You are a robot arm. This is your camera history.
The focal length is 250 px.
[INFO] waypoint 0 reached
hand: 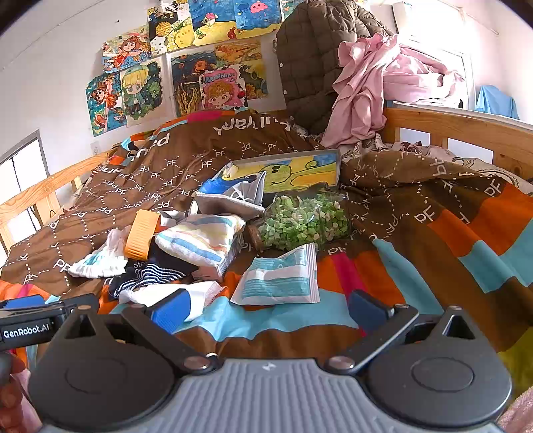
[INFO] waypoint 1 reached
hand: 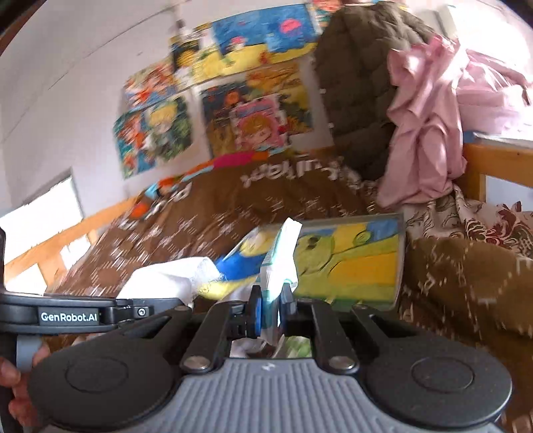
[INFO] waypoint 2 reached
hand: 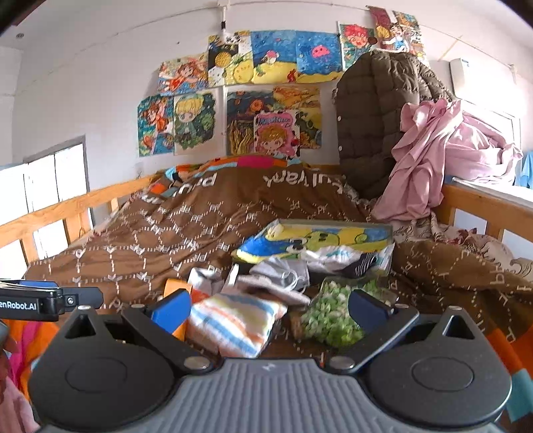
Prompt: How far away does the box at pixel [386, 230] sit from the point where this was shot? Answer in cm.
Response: approximately 62.0 cm

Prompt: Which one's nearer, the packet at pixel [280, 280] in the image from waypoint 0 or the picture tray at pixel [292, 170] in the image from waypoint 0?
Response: the packet

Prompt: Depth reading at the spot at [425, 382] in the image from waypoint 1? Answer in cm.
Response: approximately 4.2 cm

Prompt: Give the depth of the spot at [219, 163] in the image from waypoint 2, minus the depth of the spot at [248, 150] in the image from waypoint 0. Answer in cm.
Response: 19.6 cm

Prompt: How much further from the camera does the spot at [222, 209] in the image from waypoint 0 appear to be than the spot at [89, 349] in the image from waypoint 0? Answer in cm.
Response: approximately 36.2 cm

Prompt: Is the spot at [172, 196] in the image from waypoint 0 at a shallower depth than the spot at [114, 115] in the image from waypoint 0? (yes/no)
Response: yes

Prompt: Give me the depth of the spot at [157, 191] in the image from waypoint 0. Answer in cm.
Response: approximately 69.8 cm

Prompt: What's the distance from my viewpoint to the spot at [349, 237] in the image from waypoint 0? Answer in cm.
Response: approximately 40.1 cm

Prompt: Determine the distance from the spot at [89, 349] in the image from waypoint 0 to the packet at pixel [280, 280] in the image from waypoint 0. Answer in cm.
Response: approximately 25.2 cm

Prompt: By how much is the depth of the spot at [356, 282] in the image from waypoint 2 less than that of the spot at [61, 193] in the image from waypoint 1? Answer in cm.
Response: 95.0 cm

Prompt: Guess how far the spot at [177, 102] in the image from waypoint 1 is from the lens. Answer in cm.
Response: approximately 111.8 cm

